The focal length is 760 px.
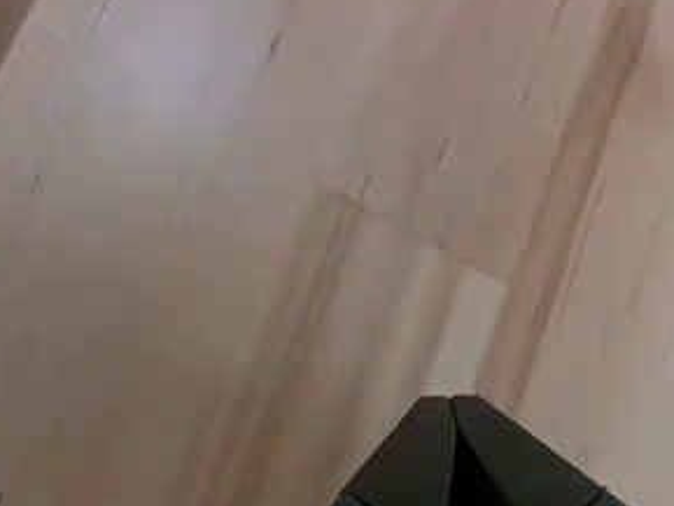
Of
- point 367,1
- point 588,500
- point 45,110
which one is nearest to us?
point 588,500

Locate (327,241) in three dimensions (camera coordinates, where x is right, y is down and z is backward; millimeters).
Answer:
(-1, -2, -124)

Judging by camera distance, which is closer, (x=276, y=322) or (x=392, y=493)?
(x=392, y=493)

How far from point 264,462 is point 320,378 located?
0.016 meters

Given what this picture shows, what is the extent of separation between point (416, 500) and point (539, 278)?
0.077 meters

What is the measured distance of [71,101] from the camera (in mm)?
112

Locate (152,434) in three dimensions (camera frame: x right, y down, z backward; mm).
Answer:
(-27, 27, -112)

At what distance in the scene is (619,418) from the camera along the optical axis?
144mm

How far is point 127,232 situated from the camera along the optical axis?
0.370 ft

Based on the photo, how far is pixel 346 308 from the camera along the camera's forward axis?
0.408ft

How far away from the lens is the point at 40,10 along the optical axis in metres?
0.111

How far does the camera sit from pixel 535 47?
14.3cm

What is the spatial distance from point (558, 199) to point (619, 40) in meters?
0.036

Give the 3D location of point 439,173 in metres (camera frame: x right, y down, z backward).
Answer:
(0.018, -0.014, -0.133)

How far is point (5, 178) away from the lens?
108mm

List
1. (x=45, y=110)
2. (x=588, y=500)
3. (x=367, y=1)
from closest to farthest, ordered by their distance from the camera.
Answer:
(x=588, y=500)
(x=45, y=110)
(x=367, y=1)

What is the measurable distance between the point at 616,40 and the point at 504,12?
0.027 m

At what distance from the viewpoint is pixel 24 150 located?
10.9 cm

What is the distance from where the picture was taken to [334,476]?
0.399 feet

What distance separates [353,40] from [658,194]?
0.233ft

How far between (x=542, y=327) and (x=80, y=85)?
88 mm

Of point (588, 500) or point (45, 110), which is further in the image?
point (45, 110)

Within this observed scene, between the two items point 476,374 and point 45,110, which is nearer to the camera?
point 45,110
